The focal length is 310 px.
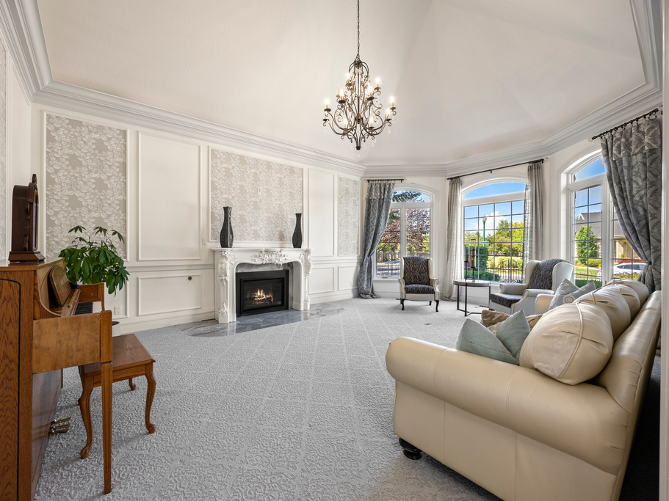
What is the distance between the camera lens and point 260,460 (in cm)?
164

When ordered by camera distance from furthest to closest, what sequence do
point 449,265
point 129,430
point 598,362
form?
point 449,265, point 129,430, point 598,362

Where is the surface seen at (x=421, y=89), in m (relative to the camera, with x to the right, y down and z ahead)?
(1.51, -2.83, 5.46)

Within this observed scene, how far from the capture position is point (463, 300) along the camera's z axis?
6.39 meters

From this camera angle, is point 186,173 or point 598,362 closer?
point 598,362

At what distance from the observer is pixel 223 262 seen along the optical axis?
441cm

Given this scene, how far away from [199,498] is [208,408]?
813 millimetres

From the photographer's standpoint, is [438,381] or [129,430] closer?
[438,381]

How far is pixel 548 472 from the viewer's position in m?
1.17

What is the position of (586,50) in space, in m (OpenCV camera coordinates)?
(2.98, -2.37, 3.76)

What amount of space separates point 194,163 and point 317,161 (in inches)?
93.1

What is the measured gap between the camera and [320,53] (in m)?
4.46

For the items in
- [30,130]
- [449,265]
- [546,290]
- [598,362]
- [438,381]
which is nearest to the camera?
[598,362]

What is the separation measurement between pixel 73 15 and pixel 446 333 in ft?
17.9

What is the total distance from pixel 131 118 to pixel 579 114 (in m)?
6.20

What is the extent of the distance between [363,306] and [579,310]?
15.1ft

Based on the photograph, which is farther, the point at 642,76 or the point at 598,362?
the point at 642,76

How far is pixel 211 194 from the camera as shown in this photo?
4.57 m

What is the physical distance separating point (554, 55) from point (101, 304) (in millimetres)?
5687

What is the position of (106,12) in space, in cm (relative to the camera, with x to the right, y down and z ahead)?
(-238, -248, 315)

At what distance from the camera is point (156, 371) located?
2.72 metres

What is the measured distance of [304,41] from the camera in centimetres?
423

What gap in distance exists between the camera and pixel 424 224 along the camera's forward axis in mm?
6964
